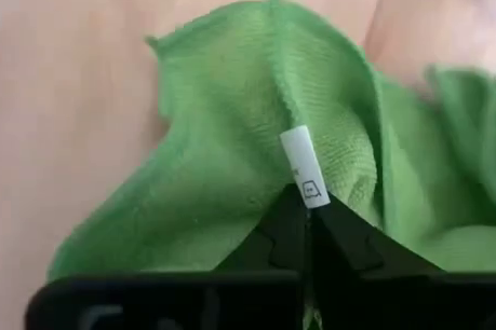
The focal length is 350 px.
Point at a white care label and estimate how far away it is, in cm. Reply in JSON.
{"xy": [296, 141], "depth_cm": 9.2}
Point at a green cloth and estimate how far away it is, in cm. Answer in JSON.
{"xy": [481, 180], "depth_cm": 17.5}
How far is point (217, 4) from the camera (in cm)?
16.8
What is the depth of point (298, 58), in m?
0.14
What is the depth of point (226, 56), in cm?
14.1
